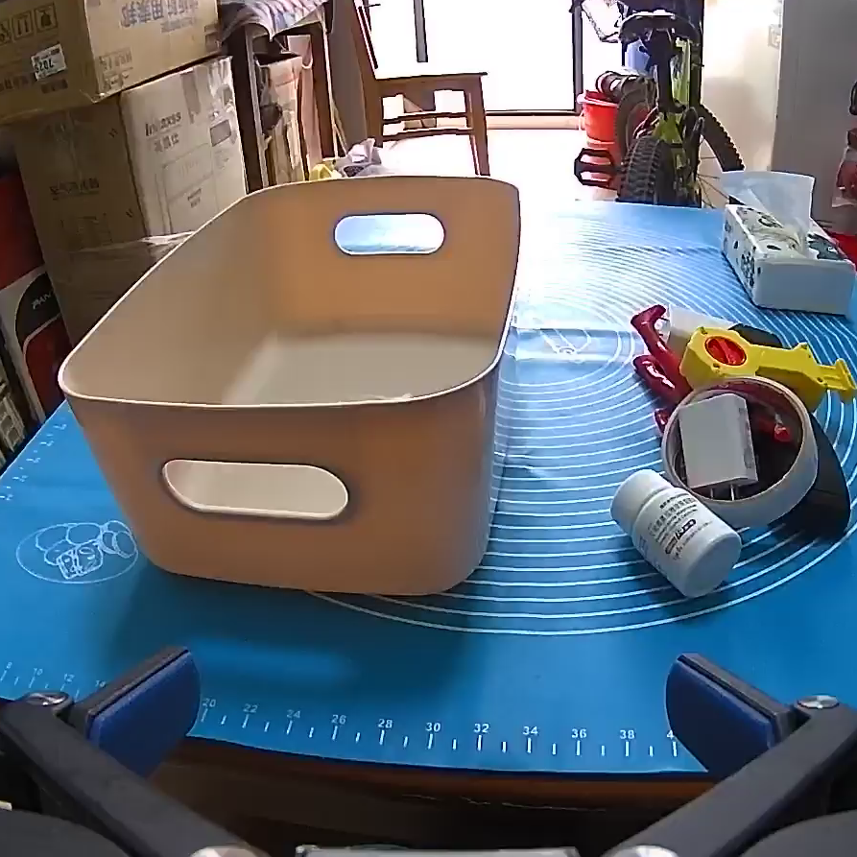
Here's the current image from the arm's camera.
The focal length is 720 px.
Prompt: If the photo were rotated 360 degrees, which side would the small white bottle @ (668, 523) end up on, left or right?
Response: right

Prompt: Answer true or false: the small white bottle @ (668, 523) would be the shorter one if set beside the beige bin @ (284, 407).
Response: true

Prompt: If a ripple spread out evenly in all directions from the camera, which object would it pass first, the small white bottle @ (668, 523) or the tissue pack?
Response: the small white bottle

